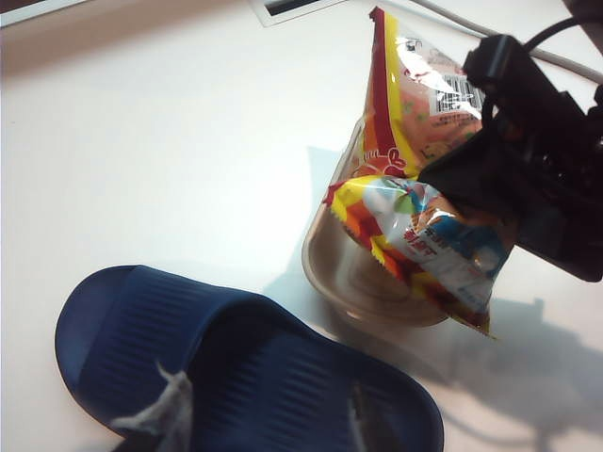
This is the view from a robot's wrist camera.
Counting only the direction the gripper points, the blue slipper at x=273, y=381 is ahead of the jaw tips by 13.5 centimetres.
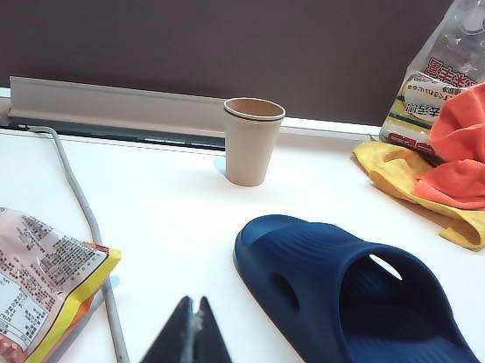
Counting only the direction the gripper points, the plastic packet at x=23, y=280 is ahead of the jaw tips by 10.8 centimetres.
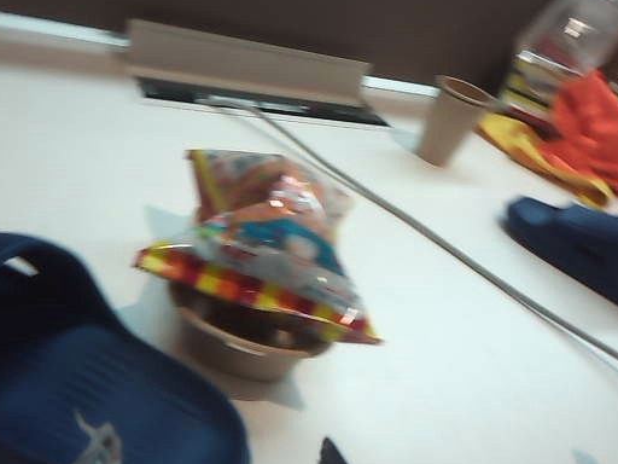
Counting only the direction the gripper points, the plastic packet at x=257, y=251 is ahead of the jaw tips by 20.3 centimetres.
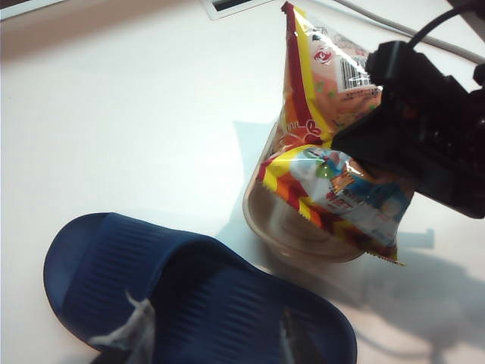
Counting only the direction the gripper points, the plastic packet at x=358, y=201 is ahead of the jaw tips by 11.1 centimetres.
